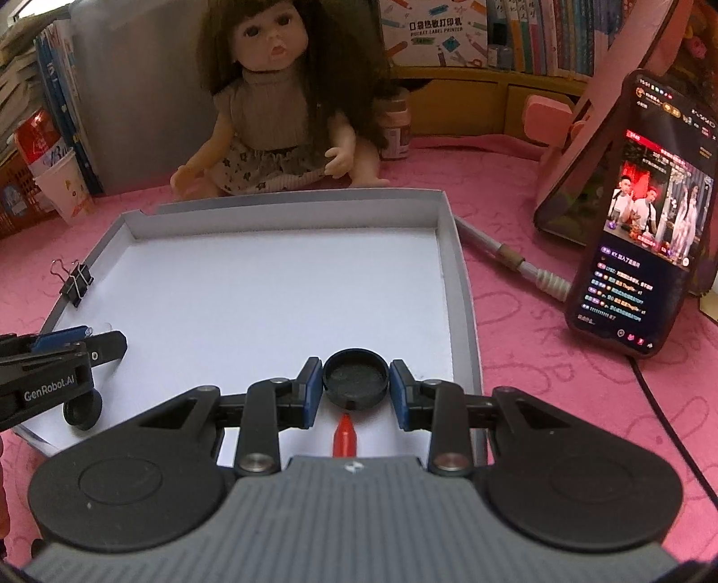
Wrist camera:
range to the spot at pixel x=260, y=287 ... 22.9 cm
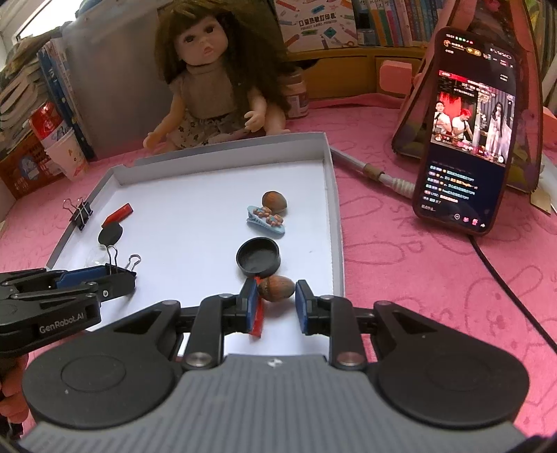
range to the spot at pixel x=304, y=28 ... 31.4 cm
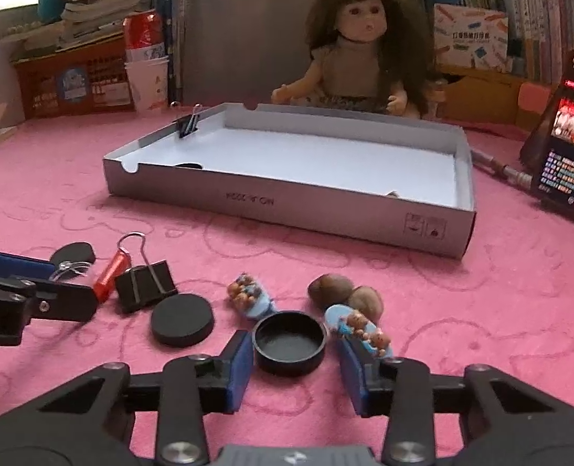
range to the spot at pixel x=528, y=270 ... 22.8 cm
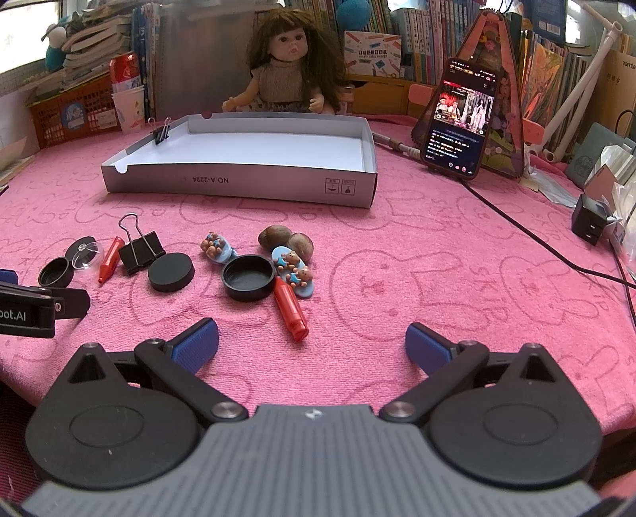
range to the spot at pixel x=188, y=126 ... 44.5 cm
